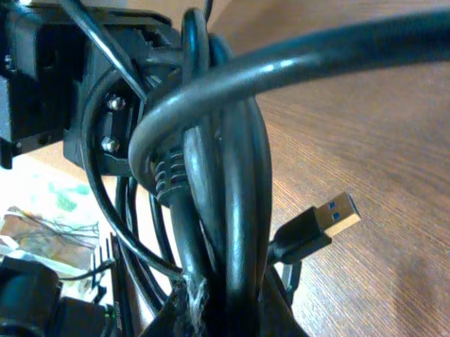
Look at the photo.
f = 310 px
Is the separation between the plug at (x=304, y=234) and the tool tip below 6cm?
Yes.

